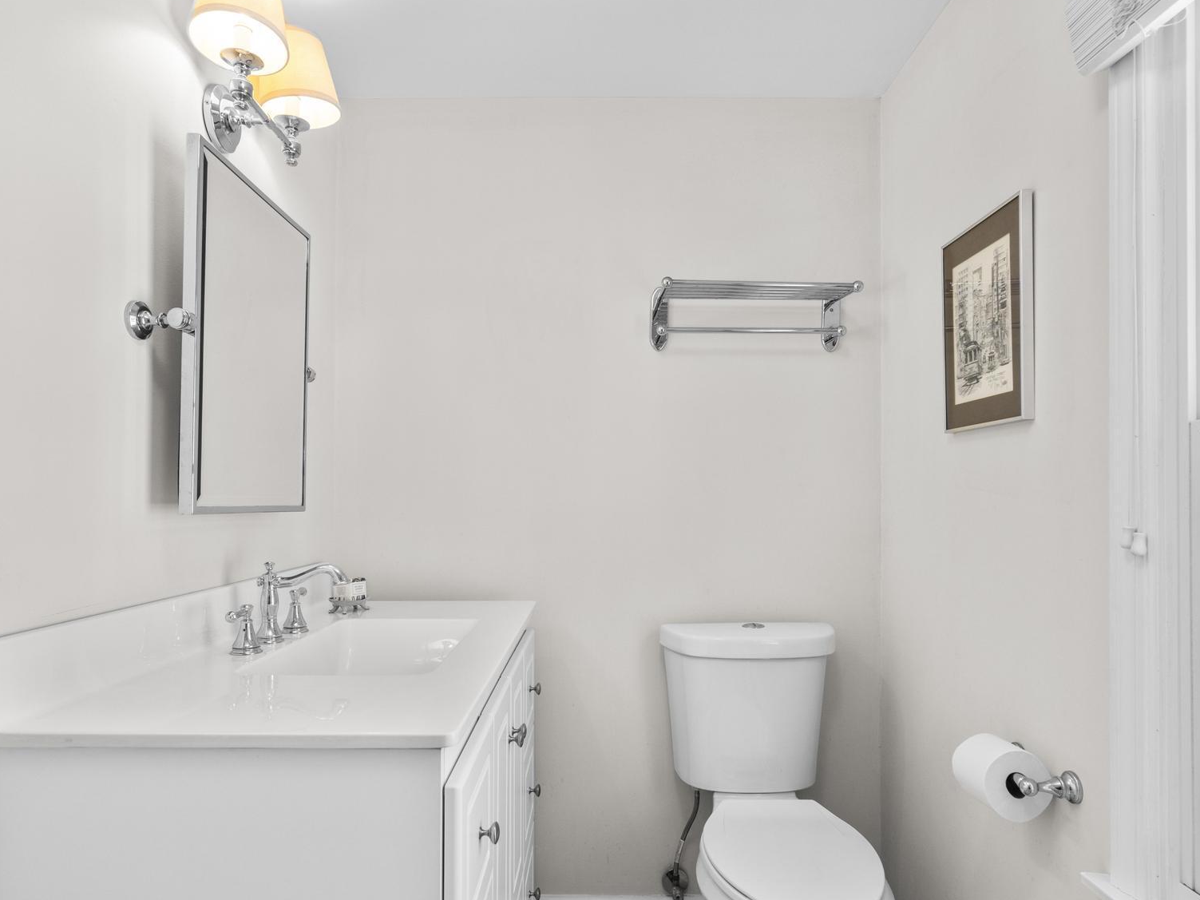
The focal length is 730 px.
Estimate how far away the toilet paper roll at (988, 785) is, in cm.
125.0
